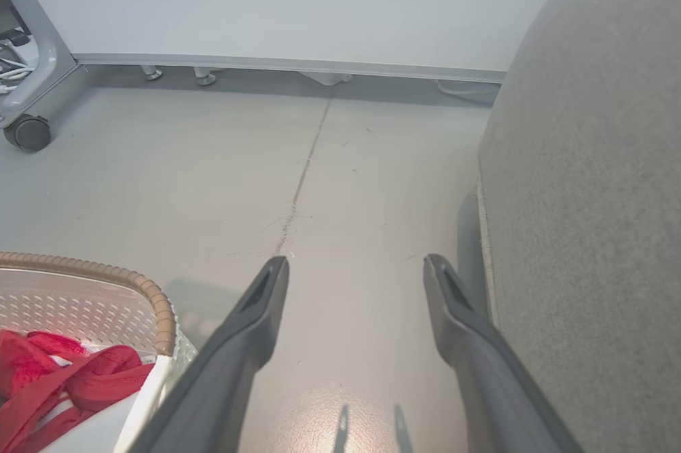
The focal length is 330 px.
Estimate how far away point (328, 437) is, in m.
0.29
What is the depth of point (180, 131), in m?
0.55
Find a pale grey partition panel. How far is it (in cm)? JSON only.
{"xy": [290, 12], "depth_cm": 49.6}
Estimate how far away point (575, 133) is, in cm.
16.2
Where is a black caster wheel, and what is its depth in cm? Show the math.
Position in the image: (28, 132)
Opposite edges: (15, 145), (46, 119)
Size in the image = √((46 − 15)² + (145 − 119)²) = 40 px
Physical size ≈ 6.1 cm
Distance = focal length × physical size ÷ size in the image = 330 × 6.1 ÷ 40 = 50.3 cm
